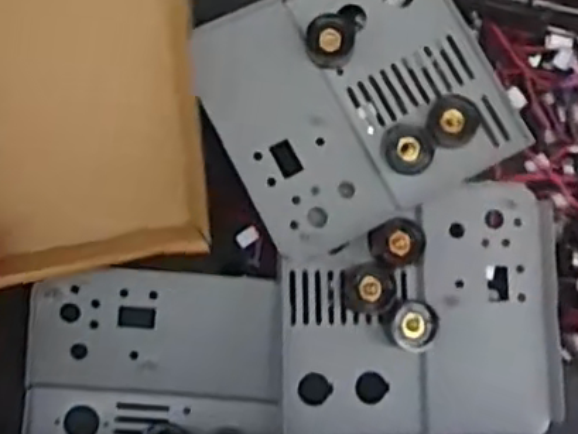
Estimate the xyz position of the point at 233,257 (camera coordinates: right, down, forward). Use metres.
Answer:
(-0.035, 0.026, 0.542)

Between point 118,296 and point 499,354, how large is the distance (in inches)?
9.54

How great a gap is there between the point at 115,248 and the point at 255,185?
9.3 cm

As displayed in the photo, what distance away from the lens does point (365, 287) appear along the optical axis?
0.515 metres

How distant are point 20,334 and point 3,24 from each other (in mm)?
199

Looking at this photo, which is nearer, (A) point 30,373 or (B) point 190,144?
(B) point 190,144

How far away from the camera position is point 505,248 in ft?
1.775

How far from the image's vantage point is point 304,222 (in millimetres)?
515

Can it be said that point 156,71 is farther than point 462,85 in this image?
No

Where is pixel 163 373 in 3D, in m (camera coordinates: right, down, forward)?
(-0.081, 0.101, 0.548)

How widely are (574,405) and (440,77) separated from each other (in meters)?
0.233

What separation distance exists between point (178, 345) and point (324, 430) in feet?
0.348

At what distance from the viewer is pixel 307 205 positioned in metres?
0.516

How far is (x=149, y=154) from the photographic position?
0.468 meters

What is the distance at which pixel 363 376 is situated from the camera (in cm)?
53.4

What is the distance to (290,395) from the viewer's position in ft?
1.700

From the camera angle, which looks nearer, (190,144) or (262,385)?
(190,144)

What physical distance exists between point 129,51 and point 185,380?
223 millimetres

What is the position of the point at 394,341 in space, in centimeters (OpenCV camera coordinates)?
(6.7, 7.8, 53.7)

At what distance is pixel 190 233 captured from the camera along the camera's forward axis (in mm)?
486

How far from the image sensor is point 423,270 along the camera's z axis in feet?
1.765
